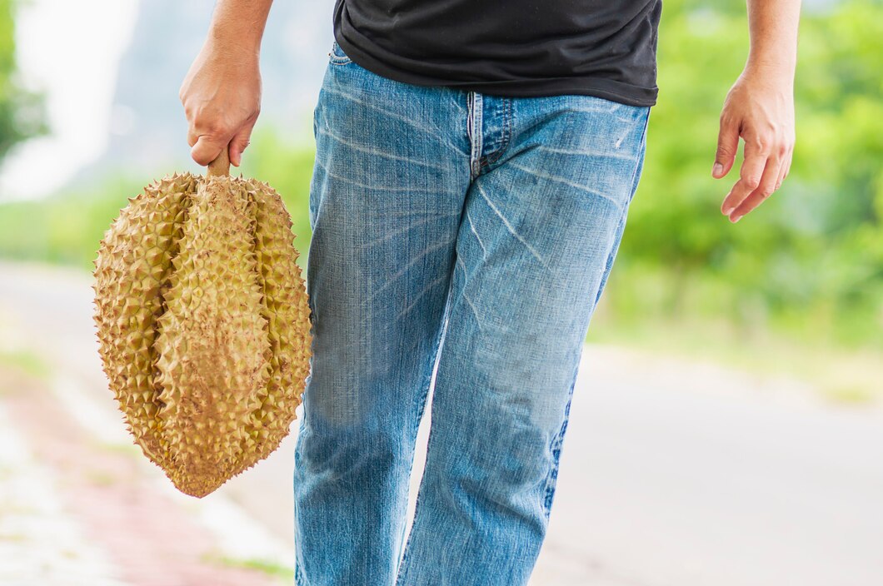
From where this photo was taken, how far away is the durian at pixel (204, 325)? 4.9ft
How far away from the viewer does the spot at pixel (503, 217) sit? 5.0ft
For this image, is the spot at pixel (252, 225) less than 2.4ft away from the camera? no
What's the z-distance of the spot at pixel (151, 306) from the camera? 5.0ft
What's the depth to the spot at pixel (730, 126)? 5.3ft
